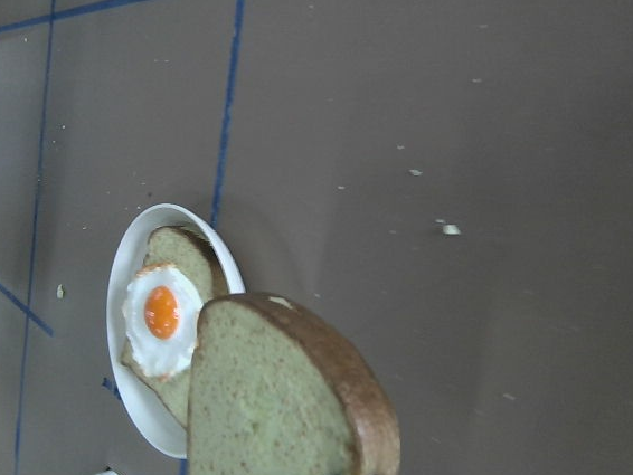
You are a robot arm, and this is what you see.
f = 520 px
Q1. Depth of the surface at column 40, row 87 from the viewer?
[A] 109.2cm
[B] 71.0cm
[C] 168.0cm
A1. [B]

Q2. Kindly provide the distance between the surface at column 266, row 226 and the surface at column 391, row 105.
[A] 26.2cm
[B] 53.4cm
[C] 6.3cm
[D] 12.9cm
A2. [D]

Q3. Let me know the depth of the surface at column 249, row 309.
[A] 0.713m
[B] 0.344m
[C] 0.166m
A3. [C]

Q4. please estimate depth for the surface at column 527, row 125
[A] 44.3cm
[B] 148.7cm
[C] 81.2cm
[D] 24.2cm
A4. [D]

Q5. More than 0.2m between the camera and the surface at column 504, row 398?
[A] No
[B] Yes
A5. [B]

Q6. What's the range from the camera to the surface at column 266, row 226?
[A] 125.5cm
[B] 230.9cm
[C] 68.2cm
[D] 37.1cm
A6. [D]

